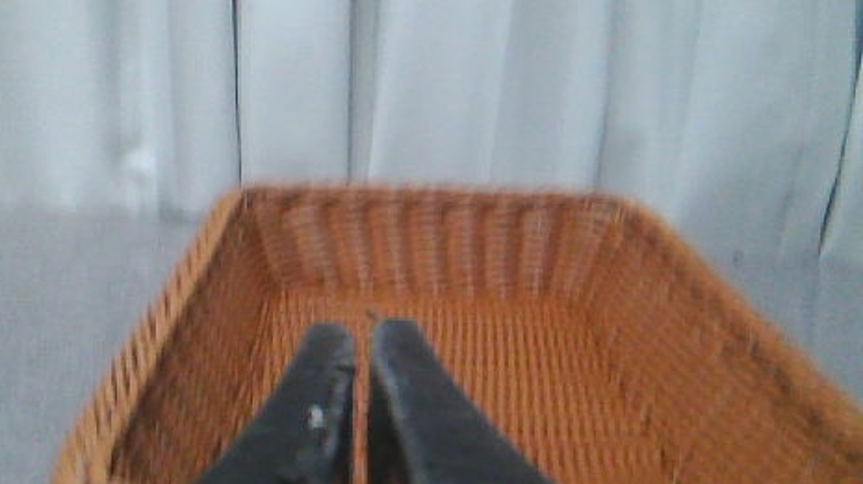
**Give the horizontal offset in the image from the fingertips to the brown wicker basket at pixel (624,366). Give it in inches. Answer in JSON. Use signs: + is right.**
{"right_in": 5.1}

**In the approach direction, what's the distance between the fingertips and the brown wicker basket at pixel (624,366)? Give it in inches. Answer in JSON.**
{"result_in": 10.8}

